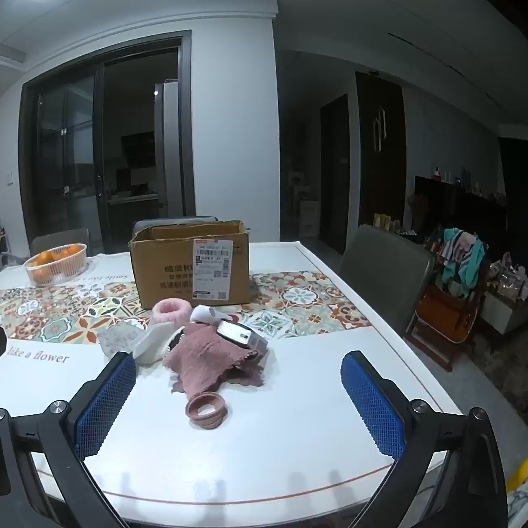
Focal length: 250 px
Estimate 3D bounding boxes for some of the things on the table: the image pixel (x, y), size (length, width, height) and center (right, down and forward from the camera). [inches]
- pink cloth: [202, 356]; [4.0, 2.8, 2.5]; [-3.0, 5.0, 12.0] in

